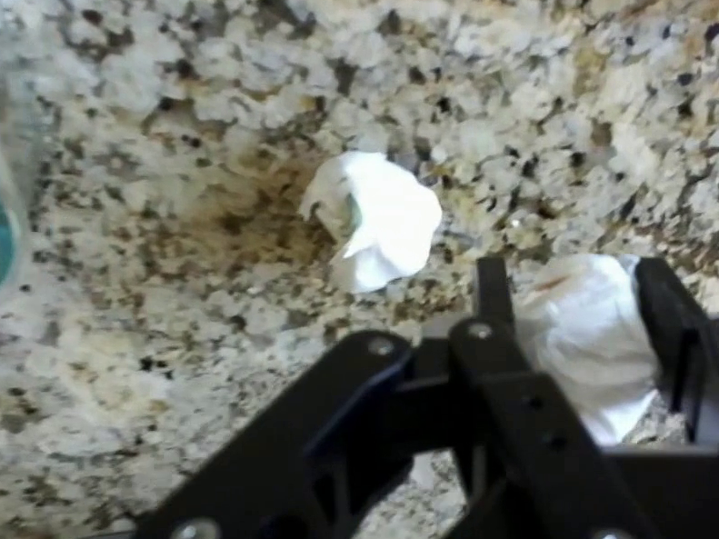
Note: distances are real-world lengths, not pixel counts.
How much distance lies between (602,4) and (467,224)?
9.9cm

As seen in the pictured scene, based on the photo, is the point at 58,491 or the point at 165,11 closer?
the point at 165,11

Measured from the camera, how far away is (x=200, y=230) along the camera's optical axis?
0.28 m

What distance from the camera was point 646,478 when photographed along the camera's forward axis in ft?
0.29

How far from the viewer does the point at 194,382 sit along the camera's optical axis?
31.7 cm

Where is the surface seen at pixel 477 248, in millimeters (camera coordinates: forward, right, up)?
(280, 51, 9)

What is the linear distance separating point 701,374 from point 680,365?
11 mm

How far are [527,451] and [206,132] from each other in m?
0.21

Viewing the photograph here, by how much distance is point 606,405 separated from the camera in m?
0.15

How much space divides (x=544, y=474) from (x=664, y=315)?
0.08 m

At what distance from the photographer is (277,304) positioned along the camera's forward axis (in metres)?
0.30

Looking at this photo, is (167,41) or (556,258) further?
(556,258)

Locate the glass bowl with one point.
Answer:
[2,249]

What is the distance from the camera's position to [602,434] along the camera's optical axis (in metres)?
0.15

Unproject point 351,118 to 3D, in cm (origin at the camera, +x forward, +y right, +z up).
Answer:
(25.6, -0.3, 5.8)

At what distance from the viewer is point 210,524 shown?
0.275ft

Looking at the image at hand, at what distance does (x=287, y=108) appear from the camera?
255mm

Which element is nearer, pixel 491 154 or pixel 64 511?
pixel 491 154
